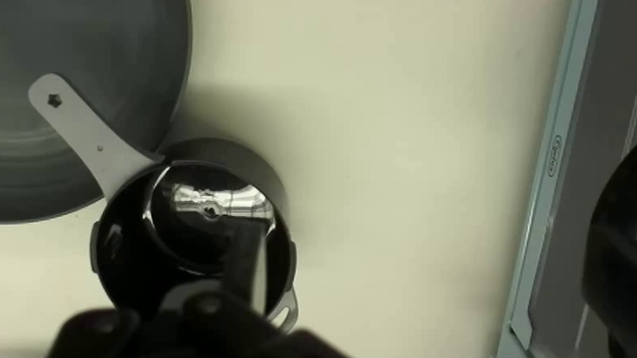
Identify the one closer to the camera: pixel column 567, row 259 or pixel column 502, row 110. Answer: Pixel column 567, row 259.
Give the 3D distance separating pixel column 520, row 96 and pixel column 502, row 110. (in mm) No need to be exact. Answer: 15 mm.
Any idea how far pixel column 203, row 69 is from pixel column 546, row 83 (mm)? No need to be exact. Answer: 233 mm.
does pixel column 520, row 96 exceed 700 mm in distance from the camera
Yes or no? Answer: No.
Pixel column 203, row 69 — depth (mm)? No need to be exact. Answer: 394 mm.
